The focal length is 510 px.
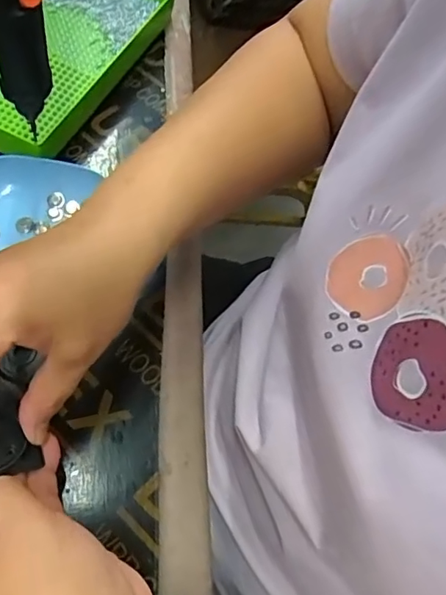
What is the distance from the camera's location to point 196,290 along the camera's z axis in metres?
0.38

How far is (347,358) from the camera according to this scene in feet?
0.81

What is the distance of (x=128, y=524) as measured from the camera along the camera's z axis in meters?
0.30

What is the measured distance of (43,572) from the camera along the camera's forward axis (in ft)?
0.57

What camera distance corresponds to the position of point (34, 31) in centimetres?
30.3

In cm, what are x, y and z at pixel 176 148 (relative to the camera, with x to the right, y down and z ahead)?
(-3.0, -8.2, 29.1)

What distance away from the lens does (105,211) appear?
0.25m

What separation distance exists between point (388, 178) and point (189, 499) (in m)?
0.21

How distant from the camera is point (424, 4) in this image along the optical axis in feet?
0.83

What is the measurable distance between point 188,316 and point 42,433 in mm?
148

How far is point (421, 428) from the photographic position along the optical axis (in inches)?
8.66

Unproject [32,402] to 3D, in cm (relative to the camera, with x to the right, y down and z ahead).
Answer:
(-9.8, 5.4, 24.2)

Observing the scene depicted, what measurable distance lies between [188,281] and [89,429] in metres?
0.13

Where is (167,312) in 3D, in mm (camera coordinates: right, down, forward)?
(-45, 12, 369)

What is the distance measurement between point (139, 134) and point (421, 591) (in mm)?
398

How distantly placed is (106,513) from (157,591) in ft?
0.17

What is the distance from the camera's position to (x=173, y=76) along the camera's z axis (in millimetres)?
492
